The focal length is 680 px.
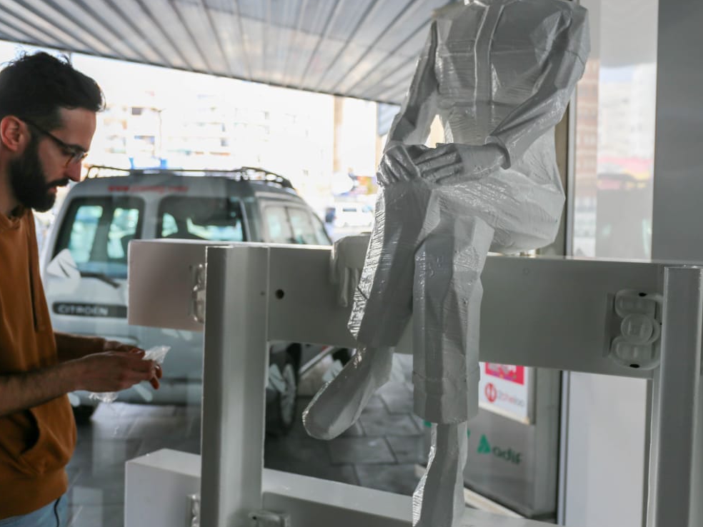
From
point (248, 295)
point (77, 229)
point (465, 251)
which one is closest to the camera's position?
point (465, 251)

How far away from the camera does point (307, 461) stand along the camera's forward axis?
10.6 feet

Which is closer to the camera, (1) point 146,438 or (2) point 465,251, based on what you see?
(2) point 465,251

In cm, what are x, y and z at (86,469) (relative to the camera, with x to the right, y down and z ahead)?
(-108, 84, 285)

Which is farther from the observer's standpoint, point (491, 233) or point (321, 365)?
point (321, 365)

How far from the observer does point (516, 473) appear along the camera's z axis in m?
3.14

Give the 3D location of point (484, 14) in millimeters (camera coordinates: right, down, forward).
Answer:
(242, -455, 1229)

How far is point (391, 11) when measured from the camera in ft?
9.89

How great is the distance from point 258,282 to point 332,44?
1.97 m

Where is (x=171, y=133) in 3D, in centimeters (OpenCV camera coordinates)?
(-72, -52, 273)

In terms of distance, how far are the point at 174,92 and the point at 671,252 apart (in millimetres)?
1946

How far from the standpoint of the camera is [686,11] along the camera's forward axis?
2.20 metres

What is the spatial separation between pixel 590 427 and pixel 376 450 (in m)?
1.17

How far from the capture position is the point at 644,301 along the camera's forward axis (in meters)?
1.07

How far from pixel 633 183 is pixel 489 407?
4.46 feet

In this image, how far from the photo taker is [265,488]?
146cm

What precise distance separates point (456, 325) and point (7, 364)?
0.88 m

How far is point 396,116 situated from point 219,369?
0.60 meters

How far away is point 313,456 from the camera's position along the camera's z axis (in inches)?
129

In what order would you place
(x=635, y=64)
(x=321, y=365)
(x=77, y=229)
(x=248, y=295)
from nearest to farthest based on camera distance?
(x=248, y=295) → (x=635, y=64) → (x=77, y=229) → (x=321, y=365)

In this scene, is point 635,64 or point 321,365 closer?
point 635,64

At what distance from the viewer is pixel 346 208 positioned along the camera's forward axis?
2998mm

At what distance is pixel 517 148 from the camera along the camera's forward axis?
1097 mm
